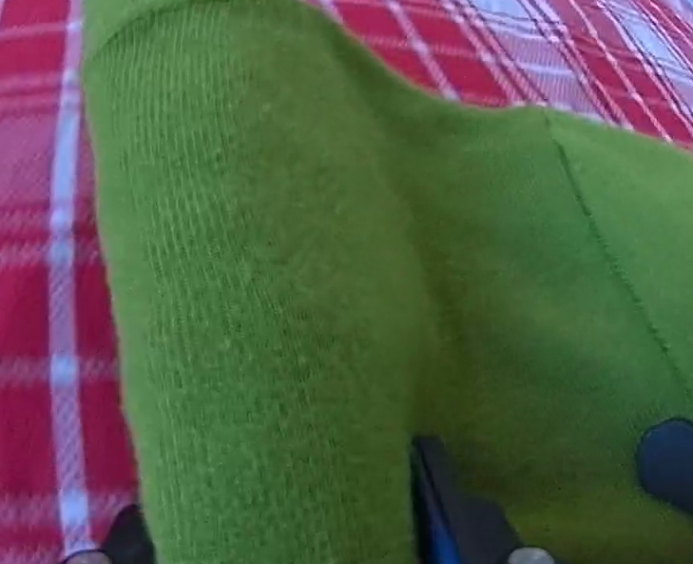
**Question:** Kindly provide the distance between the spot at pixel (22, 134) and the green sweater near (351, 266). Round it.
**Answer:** Approximately 6 in

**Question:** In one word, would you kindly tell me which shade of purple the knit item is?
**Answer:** Green

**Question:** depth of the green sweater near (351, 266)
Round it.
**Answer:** Approximately 4 in

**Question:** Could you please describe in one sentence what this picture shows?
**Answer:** A green knit garment with a ribbed section and a visible seam lies on a red and white plaid cloth, with dark gripper parts at the lower edge.

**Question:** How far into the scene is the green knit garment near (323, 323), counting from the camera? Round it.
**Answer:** Approximately 4 in

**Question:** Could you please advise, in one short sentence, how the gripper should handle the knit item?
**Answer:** Grip a fold of the fabric gently and lift it slowly so the knit doesn't snag or stretch.

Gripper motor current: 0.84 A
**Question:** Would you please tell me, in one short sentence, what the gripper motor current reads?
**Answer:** The gripper motor current reads 0.84 A.

